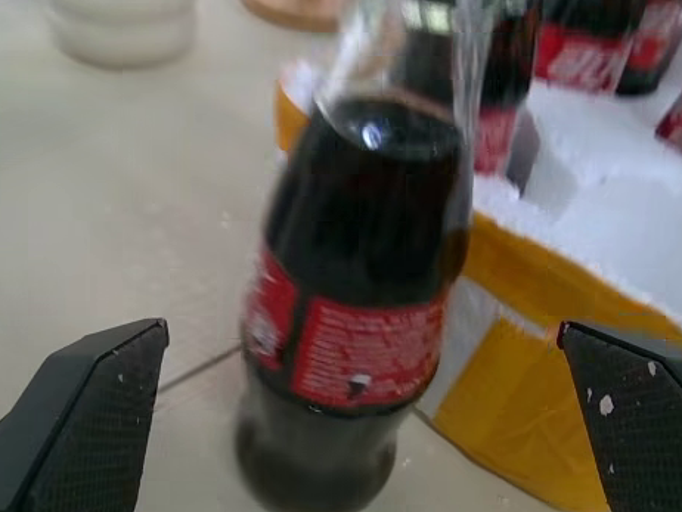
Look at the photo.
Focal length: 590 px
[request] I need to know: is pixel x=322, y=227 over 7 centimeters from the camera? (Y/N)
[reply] Y
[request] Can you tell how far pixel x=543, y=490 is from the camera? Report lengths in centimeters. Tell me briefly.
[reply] 21.4 centimeters.
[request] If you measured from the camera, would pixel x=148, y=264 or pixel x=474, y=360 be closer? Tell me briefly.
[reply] Looks like pixel x=474, y=360.
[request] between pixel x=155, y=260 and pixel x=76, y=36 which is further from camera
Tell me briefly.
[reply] Probably pixel x=76, y=36.
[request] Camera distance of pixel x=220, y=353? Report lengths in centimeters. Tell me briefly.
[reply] Around 25.5 centimeters.
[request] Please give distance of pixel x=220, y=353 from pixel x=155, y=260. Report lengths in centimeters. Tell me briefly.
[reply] Close to 6.7 centimeters.
